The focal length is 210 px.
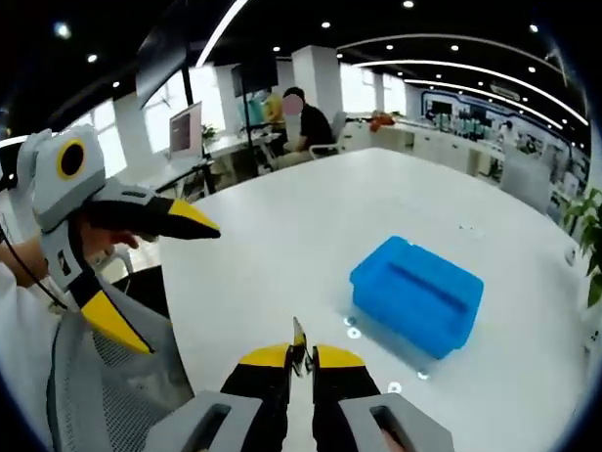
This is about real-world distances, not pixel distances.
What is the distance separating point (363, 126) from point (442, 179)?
2664 mm

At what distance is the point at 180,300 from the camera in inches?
11.59

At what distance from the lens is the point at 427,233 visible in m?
0.384

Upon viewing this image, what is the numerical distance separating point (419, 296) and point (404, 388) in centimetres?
14.0

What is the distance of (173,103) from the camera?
294.8 cm

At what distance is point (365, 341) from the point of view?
21.4 cm

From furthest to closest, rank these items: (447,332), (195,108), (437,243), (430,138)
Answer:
1. (430,138)
2. (195,108)
3. (437,243)
4. (447,332)

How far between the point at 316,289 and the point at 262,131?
247.2cm

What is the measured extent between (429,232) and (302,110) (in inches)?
73.37

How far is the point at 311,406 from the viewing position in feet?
0.505

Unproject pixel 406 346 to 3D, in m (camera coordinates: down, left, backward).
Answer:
(0.145, -0.130, -0.197)

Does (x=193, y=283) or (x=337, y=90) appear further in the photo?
(x=337, y=90)

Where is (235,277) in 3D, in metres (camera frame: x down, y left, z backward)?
(0.087, 0.114, -0.335)

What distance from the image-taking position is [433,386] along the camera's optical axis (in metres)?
0.142

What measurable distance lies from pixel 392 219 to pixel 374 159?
531 millimetres

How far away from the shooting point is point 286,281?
1.042 ft

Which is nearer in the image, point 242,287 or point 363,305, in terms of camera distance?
point 363,305

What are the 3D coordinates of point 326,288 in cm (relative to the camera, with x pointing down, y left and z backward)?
(9.3, -3.9, -29.8)

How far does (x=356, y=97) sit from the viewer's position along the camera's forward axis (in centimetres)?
468.5

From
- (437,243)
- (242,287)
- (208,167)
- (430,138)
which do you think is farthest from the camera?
(430,138)

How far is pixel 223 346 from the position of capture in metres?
0.223

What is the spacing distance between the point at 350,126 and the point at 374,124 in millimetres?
546

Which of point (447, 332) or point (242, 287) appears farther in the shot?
point (242, 287)
